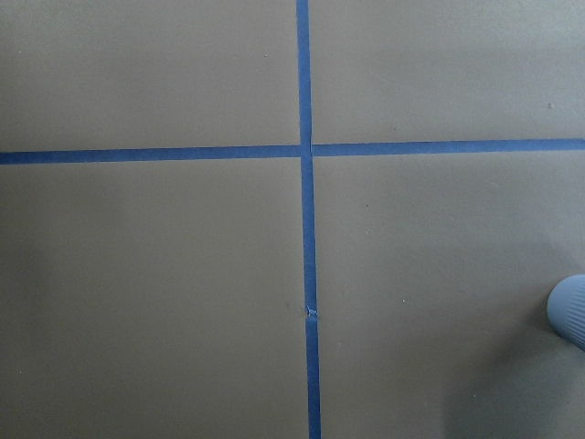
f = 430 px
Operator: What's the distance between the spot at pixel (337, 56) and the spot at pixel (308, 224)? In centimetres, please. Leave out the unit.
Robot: 14.1
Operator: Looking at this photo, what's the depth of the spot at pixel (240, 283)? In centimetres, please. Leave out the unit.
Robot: 34.9
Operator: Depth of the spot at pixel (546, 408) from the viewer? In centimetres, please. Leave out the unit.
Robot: 35.5
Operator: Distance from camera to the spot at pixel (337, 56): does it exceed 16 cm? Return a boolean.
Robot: true
